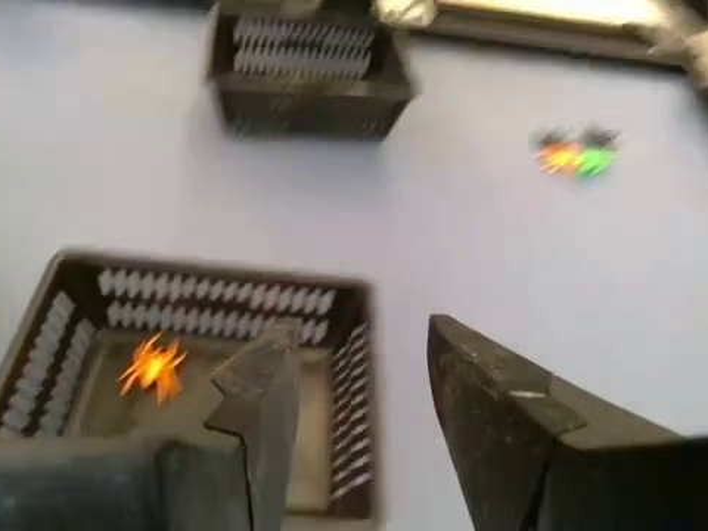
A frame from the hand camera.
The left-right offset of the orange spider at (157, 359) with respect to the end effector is 9.2 centimetres to the left.
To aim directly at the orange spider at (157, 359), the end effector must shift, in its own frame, down.
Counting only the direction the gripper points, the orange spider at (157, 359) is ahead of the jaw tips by 11.9 centimetres.
